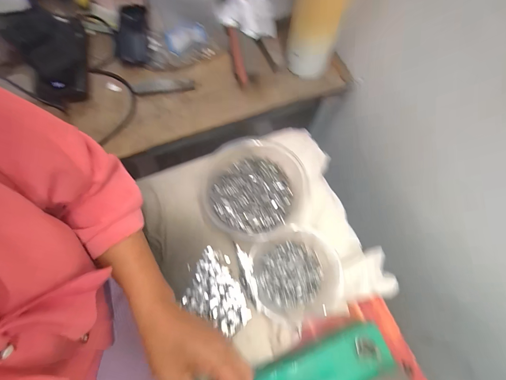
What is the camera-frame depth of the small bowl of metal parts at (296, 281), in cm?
35.7
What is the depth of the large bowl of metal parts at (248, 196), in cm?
37.7
